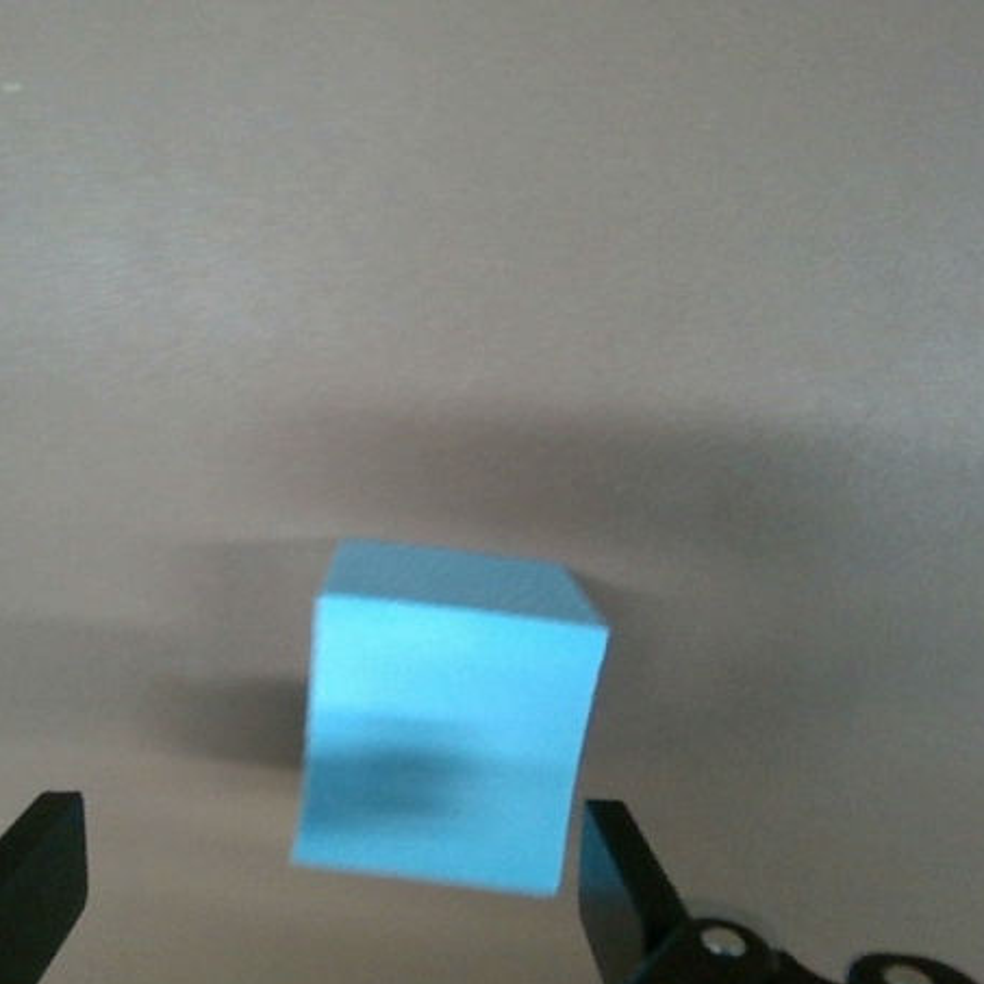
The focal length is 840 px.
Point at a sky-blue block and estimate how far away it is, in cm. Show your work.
Position in the image: (455, 657)
Edges: (310, 699), (584, 734)
Size in the image = sqrt((584 - 310)^2 + (734 - 699)^2) = 276 px
Real size ≈ 5.4 cm
Distance from the camera = focal length * real size / size in the image = 840 * 5.4 / 276 = 16.4 cm
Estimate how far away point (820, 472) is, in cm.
21.6
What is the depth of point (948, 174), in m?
0.203
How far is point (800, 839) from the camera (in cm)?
23.3
